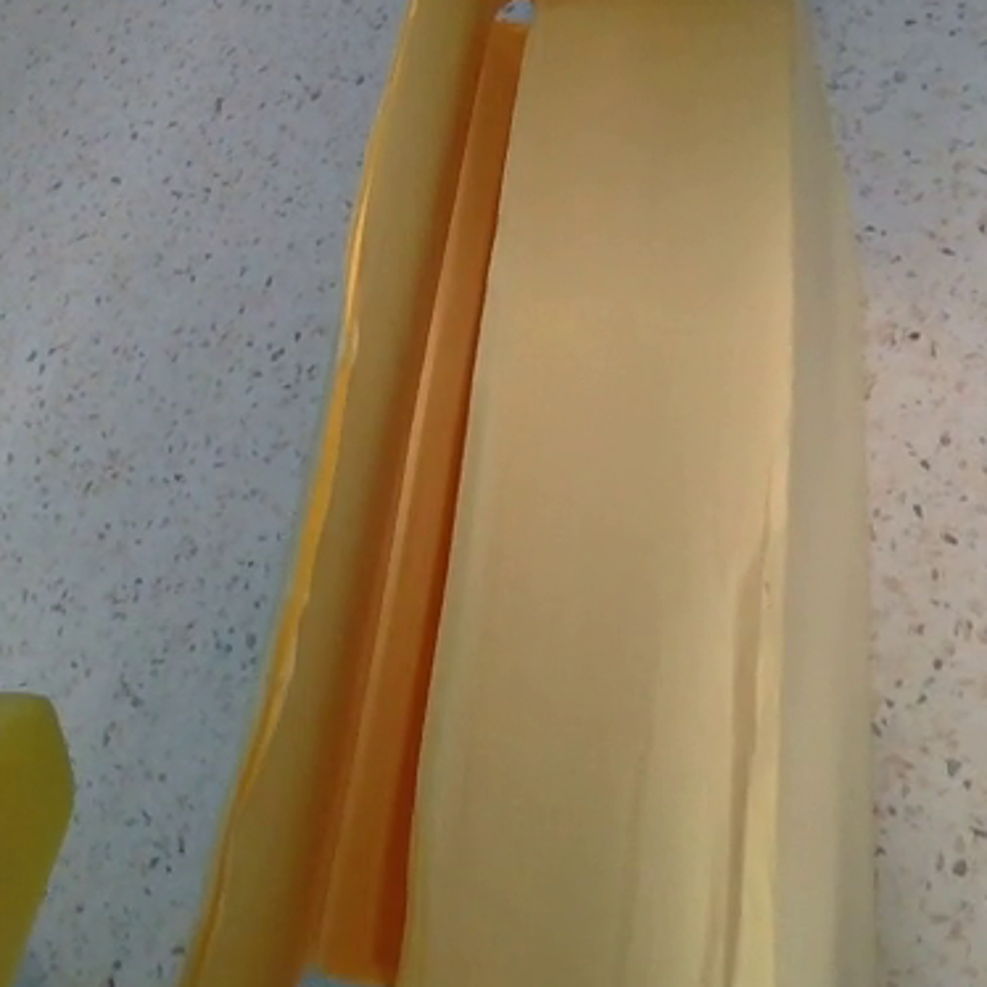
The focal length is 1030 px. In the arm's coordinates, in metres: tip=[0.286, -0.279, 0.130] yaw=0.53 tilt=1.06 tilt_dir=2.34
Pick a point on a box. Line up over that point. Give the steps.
Box: pixel (639, 489)
Where the gripper would land: (586, 777)
Gap right in the picture ~ 0.007 m
Gap up in the picture ~ 0.030 m
Picture right, in the arm's axes = (cos(yaw), sin(yaw)) = (cos(0.53), sin(0.53)) = (0.863, 0.506)
Picture up, in the arm's axes = (-sin(yaw), cos(yaw)) = (-0.506, 0.863)
Move = gap right * picture right + gap up * picture up = 0.007 * (0.863, 0.506) + 0.030 * (-0.506, 0.863) = (-0.009, 0.029) m
New position = tip + move = (0.286, -0.279) + (-0.009, 0.029) = (0.277, -0.250) m
Length of the move = sqrt((-0.009)**2 + 0.029**2) = 0.030 m
Already lined up (within 0.02 m)? 0.030 >= 0.02, so no
